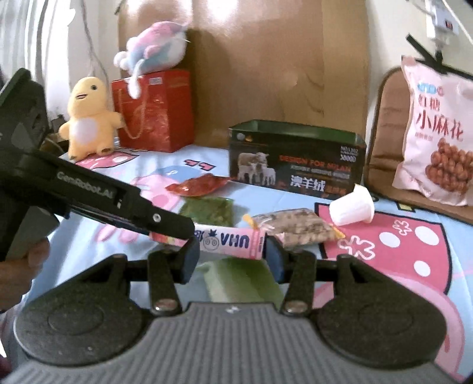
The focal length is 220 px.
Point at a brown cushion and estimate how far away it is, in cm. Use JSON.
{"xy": [391, 118], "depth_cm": 32.5}
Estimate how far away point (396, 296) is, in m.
0.05
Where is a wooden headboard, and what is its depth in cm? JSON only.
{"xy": [283, 60], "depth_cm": 38.8}
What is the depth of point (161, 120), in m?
0.47
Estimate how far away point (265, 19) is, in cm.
35.8
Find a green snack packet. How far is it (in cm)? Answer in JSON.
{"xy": [207, 209], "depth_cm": 25.7}
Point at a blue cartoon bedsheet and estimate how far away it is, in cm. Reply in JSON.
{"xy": [408, 236], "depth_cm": 19.7}
